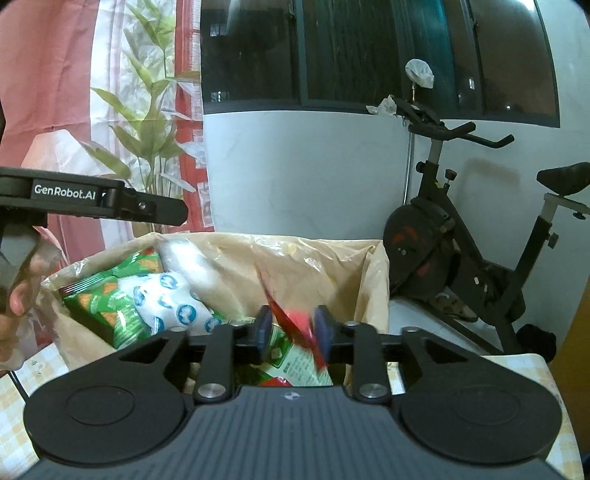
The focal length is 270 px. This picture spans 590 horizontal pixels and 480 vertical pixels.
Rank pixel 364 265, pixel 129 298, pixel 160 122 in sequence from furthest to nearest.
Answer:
pixel 160 122 > pixel 364 265 > pixel 129 298

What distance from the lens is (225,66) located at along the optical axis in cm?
113.0

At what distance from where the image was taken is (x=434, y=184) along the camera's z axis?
1.069m

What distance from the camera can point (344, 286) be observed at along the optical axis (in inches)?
10.76

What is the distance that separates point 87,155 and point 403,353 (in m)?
0.689

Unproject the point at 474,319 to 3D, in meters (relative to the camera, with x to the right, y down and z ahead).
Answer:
(0.908, 0.371, 1.126)

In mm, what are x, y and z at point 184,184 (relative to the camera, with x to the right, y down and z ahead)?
(-324, -181, 766)

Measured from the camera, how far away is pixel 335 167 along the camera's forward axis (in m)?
1.321

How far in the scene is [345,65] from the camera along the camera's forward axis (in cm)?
132.1

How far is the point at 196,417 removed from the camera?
0.046m

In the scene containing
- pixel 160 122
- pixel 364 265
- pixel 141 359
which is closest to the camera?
pixel 141 359

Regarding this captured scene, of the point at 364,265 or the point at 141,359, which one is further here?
the point at 364,265

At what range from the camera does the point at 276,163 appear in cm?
120.0

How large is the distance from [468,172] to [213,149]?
1204mm

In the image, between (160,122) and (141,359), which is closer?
(141,359)

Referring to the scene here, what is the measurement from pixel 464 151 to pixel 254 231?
1.112m

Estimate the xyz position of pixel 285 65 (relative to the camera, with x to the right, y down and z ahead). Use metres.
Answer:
(-0.041, -0.948, 1.233)

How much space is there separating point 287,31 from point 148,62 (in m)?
0.975

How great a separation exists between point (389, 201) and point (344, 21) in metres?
1.158

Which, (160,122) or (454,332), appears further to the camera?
(454,332)

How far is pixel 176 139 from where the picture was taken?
70.6cm

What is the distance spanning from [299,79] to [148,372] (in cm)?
147.7

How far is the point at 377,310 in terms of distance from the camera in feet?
0.505
